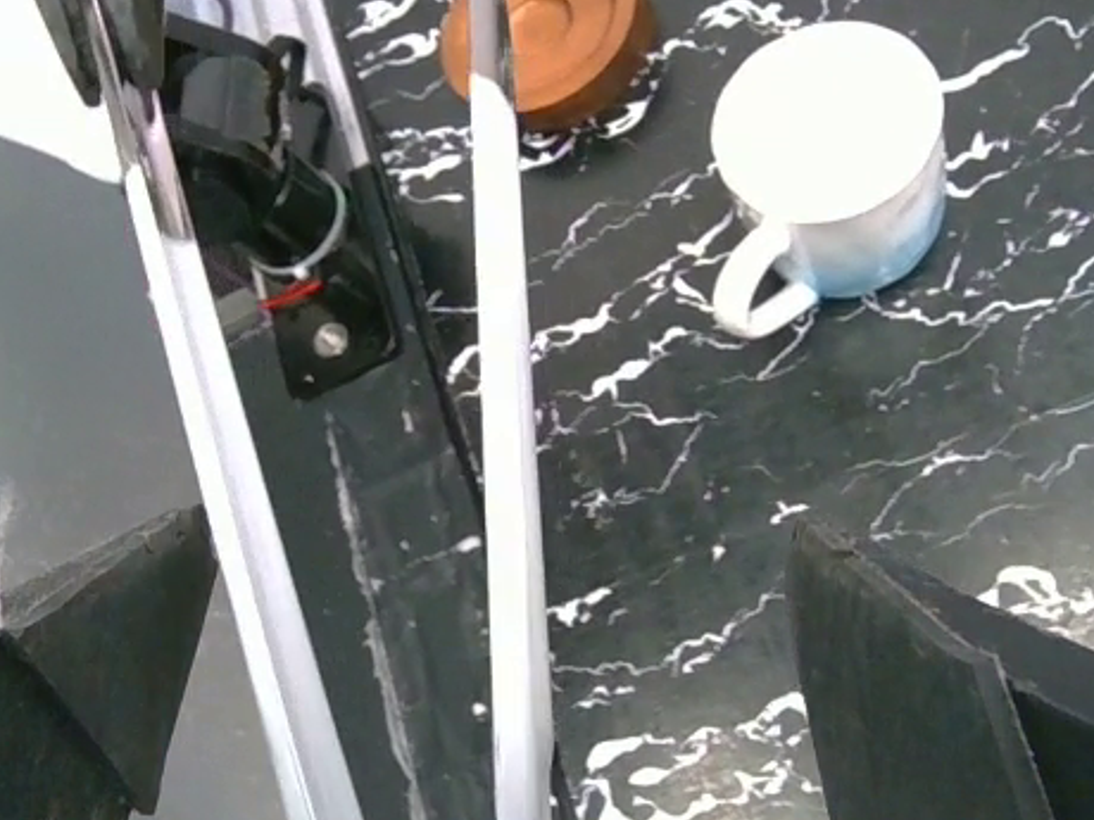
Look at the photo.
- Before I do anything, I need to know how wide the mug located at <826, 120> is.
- Approximately 0.084 m
